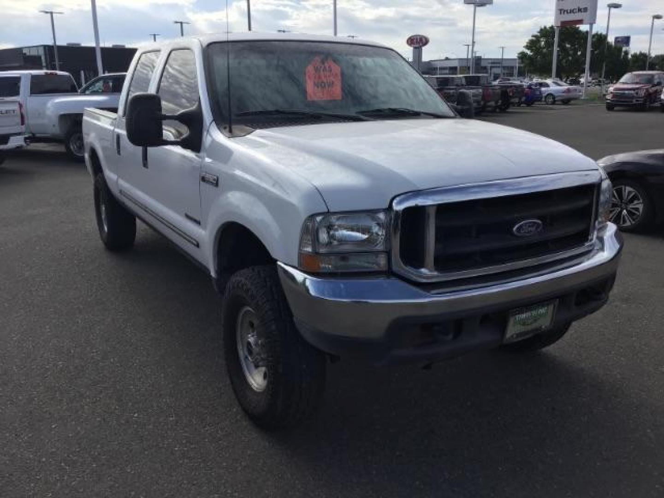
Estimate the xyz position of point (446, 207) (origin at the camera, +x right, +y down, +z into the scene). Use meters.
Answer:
(0.47, -0.17, 2.56)

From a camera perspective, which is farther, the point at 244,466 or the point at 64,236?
the point at 64,236

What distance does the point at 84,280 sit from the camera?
217 inches

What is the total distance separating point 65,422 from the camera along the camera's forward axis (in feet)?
10.5

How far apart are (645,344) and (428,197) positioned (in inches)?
96.5

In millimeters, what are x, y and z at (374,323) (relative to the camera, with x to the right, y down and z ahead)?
(166, 296, 2467)

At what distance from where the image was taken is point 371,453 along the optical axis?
2.96m

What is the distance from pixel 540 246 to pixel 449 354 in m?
0.74

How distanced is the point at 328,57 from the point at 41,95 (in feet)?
38.9

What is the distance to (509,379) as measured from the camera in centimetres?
367

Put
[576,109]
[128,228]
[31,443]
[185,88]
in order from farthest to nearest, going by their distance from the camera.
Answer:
[576,109] → [128,228] → [185,88] → [31,443]

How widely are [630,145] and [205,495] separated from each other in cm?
1569

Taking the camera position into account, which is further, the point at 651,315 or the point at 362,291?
the point at 651,315

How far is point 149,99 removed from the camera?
130 inches

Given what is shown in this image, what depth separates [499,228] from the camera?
2738 mm

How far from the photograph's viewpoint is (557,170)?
9.36ft

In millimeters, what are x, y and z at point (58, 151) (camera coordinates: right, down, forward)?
(-7047, -2527, 16125)

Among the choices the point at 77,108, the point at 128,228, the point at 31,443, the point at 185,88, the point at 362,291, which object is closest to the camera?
the point at 362,291

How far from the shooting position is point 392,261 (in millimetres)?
2533

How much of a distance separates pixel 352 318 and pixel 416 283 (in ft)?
1.01

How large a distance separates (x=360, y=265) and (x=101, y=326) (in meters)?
2.63

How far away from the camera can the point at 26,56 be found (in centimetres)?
6206

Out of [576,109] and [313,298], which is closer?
[313,298]
